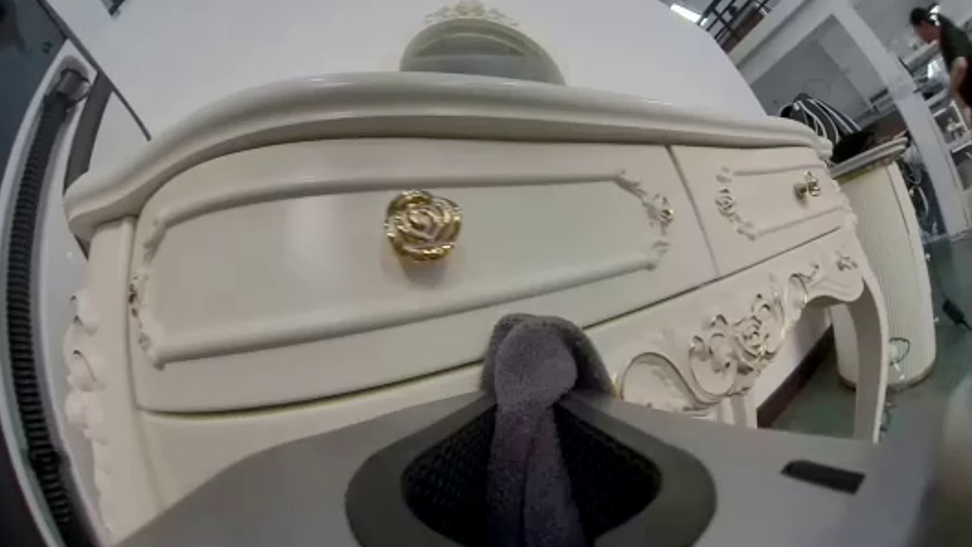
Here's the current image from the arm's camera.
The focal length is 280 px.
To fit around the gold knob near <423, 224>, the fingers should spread 2.9cm.
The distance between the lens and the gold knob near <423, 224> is 10.4cm.
